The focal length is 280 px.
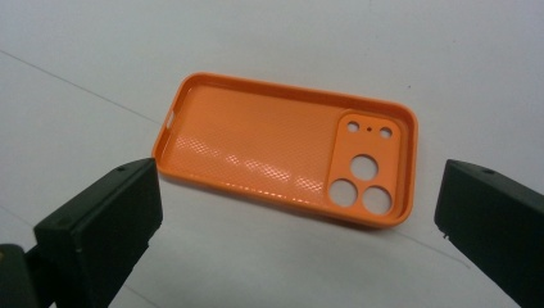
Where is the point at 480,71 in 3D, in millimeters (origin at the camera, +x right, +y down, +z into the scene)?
(145, -57, 191)

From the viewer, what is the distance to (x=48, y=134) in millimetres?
195

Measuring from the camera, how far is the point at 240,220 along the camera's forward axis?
165 mm

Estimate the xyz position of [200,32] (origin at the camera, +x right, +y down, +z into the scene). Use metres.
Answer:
(-0.056, -0.096, 0.220)

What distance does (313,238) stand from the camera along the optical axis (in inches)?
6.24

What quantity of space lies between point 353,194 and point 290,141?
5.0 cm

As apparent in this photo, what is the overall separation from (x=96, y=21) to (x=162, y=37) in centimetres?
6.3

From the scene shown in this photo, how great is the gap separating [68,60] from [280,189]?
0.20 m

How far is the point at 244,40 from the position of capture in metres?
0.21

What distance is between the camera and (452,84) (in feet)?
0.62

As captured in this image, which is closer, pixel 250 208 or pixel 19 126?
pixel 250 208

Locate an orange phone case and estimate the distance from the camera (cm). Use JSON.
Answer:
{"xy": [289, 150], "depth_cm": 17.7}

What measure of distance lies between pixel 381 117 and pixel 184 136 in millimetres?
130

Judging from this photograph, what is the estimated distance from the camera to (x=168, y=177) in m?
0.18

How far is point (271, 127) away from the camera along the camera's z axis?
184 mm

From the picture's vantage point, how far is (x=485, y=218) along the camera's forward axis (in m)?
0.07

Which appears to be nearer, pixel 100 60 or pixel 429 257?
pixel 429 257

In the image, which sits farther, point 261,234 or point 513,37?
point 513,37
